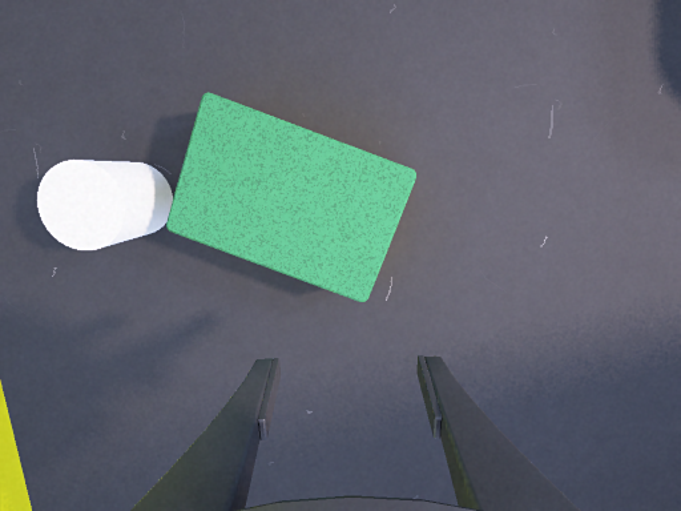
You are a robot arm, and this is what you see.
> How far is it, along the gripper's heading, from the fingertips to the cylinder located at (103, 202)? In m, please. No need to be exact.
0.07m
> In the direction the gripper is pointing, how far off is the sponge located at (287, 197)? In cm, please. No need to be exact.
7cm
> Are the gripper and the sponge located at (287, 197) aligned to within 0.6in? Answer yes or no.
no
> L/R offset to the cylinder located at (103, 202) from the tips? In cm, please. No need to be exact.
left: 10cm
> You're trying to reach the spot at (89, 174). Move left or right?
left
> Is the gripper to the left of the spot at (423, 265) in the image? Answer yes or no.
yes
